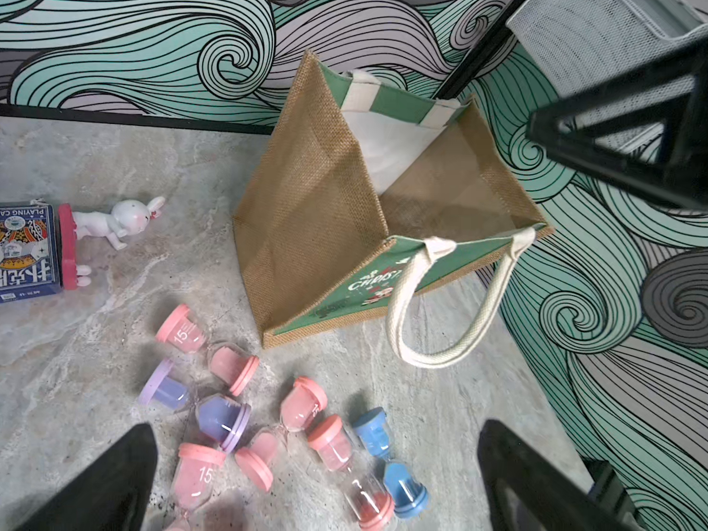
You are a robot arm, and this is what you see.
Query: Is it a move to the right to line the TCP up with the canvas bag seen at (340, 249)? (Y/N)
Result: Y
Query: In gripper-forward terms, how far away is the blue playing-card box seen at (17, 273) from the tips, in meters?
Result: Around 0.196 meters
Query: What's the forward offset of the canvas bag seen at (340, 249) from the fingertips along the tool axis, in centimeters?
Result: Around 17.6 centimeters
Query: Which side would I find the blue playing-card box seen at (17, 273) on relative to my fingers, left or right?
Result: Left
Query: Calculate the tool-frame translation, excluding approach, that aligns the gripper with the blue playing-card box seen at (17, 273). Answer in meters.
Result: 0.277 meters to the left; 0.066 meters down
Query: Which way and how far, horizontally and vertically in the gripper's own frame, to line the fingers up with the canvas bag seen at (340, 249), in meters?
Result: 0.020 meters to the right; 0.033 meters down
